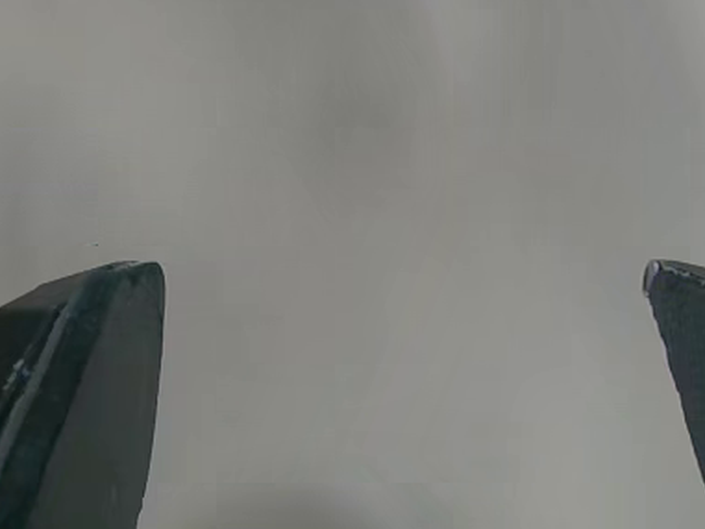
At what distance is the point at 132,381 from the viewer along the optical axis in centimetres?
8.3

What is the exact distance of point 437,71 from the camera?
7.40 inches

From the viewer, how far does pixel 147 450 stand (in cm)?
8.9

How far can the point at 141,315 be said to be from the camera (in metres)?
0.089

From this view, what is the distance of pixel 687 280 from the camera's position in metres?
0.091
